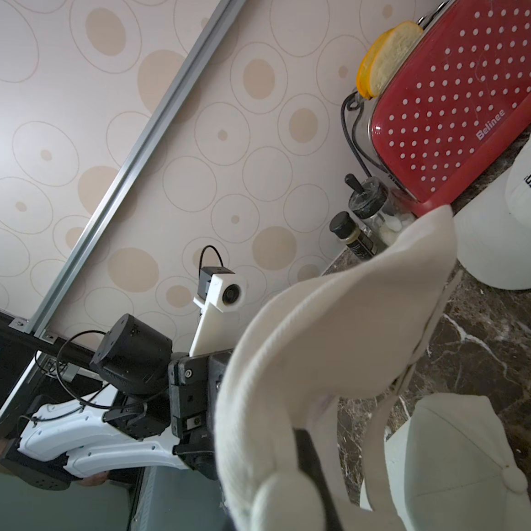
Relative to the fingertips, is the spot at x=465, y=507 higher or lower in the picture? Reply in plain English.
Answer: The spot at x=465, y=507 is lower in the picture.
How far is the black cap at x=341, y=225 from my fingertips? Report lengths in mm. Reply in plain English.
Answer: Right now, the black cap at x=341, y=225 is 448mm from the gripper tips.
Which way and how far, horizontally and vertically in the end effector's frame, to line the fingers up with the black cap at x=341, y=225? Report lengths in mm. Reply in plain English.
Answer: In the end effector's frame, pointing the fingers straight at the black cap at x=341, y=225 calls for a shift of 98mm right and 76mm down.
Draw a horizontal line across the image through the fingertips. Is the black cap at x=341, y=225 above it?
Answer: Yes.
